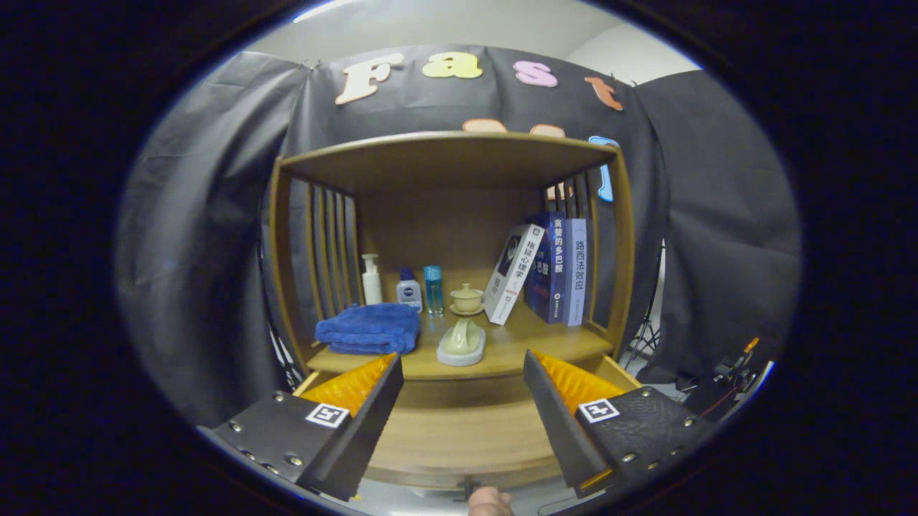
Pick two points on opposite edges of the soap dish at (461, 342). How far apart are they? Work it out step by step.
Real span ≈ 7.1 cm
Edges: (441, 338), (484, 347)
Apparent span = √((484 - 441)² + (347 - 338)²) = 44 px
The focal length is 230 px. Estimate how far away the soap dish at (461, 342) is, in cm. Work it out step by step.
Depth = focal length · real span / apparent span = 230 · 7.1 / 44 = 37.1 cm
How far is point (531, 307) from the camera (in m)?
0.581
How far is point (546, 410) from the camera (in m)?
0.093
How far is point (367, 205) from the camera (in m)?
0.614
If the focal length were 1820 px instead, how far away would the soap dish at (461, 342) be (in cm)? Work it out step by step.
Depth = focal length · real span / apparent span = 1820 · 7.1 / 44 = 293.7 cm
